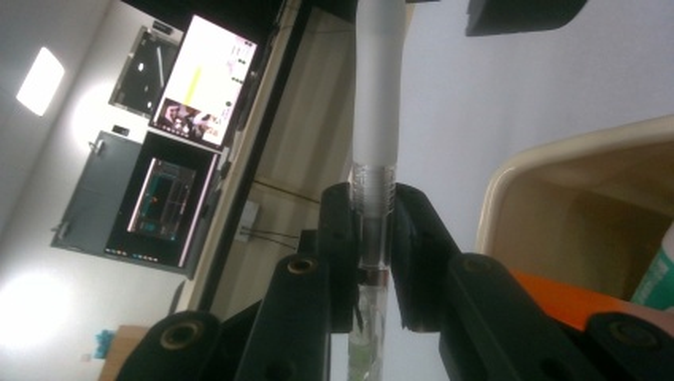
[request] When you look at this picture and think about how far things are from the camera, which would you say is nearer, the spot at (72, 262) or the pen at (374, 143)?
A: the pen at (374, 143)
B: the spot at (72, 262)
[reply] A
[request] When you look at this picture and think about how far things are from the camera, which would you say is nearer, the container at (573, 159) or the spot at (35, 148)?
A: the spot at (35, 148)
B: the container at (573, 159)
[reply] B
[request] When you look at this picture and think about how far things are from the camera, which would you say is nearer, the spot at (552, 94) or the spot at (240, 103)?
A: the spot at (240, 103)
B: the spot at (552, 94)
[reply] B
